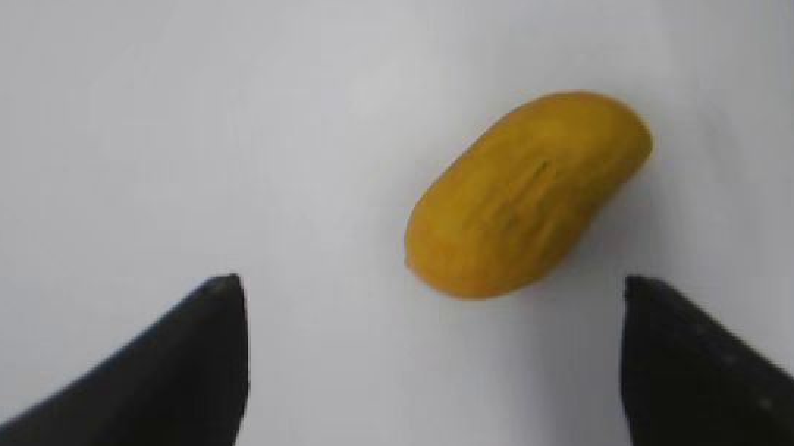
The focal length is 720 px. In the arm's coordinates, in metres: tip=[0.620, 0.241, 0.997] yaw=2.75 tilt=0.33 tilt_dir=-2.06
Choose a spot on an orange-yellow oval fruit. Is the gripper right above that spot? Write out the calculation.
Orange-yellow oval fruit: pixel (529, 192)
Where the gripper would land: (411, 191)
Error right in the image ≈ 0.046 m
Error up in the image ≈ 0.007 m
Image right, in the arm's axes = (cos(yaw), sin(yaw)) = (cos(2.75), sin(2.75)) = (-0.924, 0.382)
Image up, in the arm's axes = (-sin(yaw), cos(yaw)) = (-0.382, -0.924)
Move = error right * image right + error up * image up = 0.046 * (-0.924, 0.382) + 0.007 * (-0.382, -0.924) = (-0.045, 0.011) m
Goal = tip + move = (0.620, 0.241) + (-0.045, 0.011) = (0.575, 0.252) m
Length of the move = sqrt((-0.045)^2 + 0.011^2) = 0.046 m
Lined up (within 0.02 m)? 0.046 >= 0.02, so no
